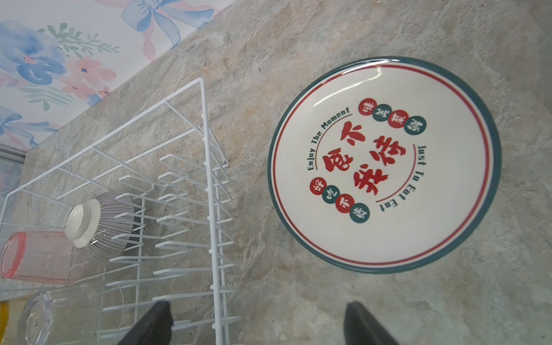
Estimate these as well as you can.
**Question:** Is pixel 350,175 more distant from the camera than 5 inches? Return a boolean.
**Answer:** True

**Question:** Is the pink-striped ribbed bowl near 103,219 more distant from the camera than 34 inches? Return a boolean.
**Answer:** False

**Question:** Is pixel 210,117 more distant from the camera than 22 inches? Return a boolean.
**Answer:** False

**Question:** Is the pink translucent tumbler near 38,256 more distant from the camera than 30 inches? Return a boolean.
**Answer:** False

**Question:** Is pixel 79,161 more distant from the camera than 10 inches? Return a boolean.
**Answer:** True

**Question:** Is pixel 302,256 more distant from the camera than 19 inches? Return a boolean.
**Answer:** False

